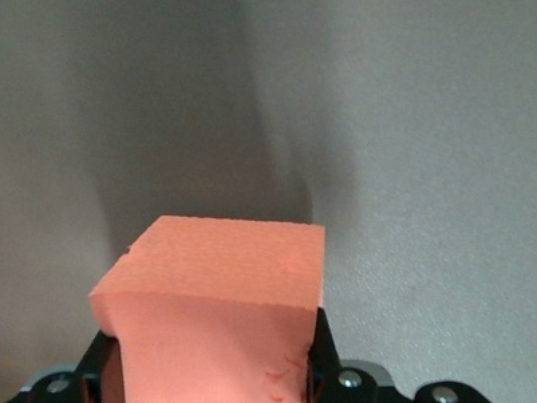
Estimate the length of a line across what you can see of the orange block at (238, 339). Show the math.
Actual size ≈ 4.9 cm
Edges: (118, 339), (311, 339)
Apparent size = 311 - 118 = 193 px
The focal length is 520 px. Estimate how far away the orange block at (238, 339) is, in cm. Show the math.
Distance = focal length × actual size / apparent size = 520 × 4.9 / 193 = 13.2 cm
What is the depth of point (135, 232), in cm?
20.0
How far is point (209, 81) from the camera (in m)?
0.194
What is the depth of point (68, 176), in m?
0.201
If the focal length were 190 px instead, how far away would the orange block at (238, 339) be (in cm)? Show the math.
Distance = focal length × actual size / apparent size = 190 × 4.9 / 193 = 4.8 cm
